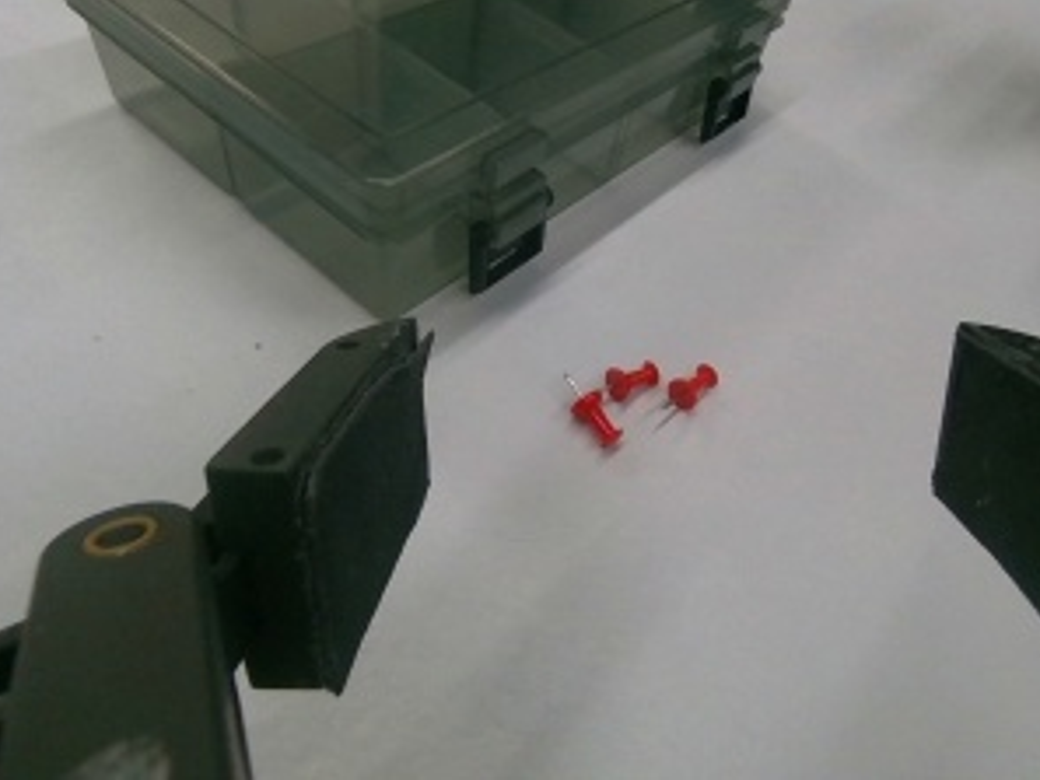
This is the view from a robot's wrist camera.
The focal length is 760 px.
(1) What would a ruler say the box latch located at (516, 197) is, lengthwise? I need it in millimetres. Use a full sentence.
Solution: Physically, the box latch located at (516, 197) is about 42mm in length.
(2) Camera-to-red pushpin located at (625, 383) range? I need it in millimetres. Use a full sentence.
Solution: Seen from the camera, the red pushpin located at (625, 383) lies at a depth of 199mm.
